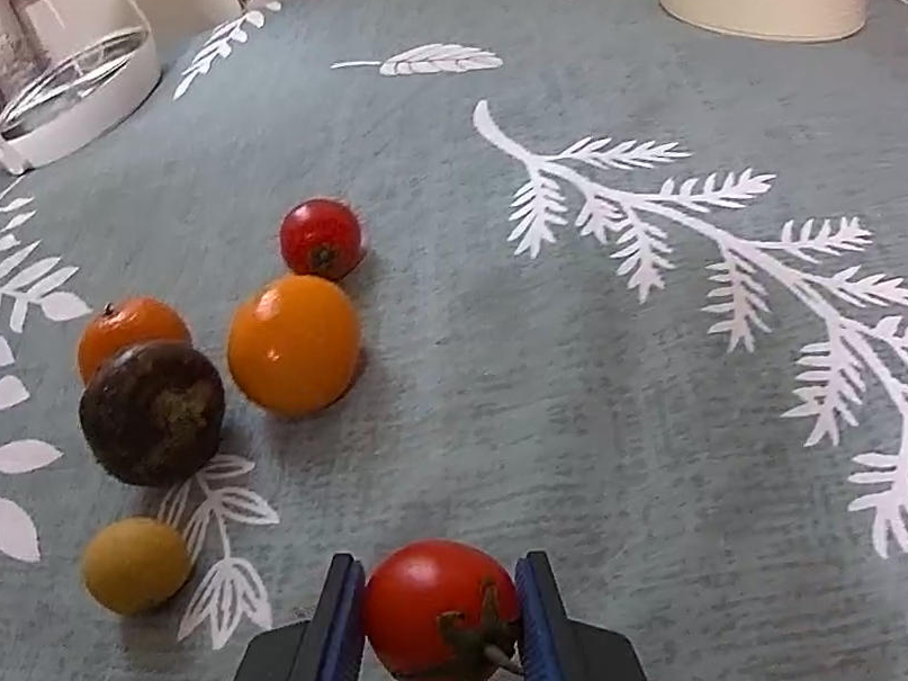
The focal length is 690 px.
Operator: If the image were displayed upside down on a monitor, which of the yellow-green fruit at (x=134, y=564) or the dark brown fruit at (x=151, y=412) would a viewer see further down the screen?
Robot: The dark brown fruit
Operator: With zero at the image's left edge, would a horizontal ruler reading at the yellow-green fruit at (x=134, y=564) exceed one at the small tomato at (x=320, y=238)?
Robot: No
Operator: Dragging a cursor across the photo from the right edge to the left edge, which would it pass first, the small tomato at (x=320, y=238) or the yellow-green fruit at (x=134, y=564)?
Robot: The small tomato
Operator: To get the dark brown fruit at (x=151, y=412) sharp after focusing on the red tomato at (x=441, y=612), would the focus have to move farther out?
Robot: Yes
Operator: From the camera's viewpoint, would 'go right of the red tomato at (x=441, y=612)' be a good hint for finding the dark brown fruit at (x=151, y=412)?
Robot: No
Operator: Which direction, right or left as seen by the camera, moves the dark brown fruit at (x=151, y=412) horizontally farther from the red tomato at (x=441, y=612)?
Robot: Left
